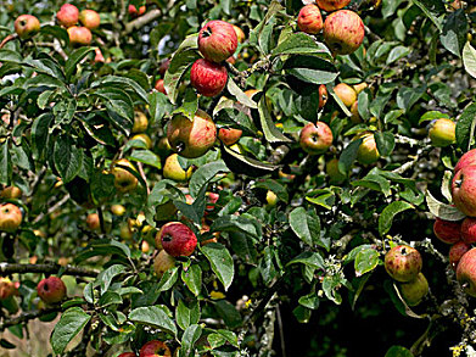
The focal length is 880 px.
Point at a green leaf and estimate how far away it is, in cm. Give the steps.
Location: (68, 328)
Opposite edges: (52, 349), (82, 310)
Apparent span = sqrt((82 - 52)**2 + (349 - 310)**2) = 49 px
Physical span ~ 7.0 cm
Depth = focal length * physical span / apparent span = 880 * 7.0 / 49 = 125.7 cm
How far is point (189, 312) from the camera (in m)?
1.274
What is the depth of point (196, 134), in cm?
119.3
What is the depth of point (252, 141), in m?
1.474
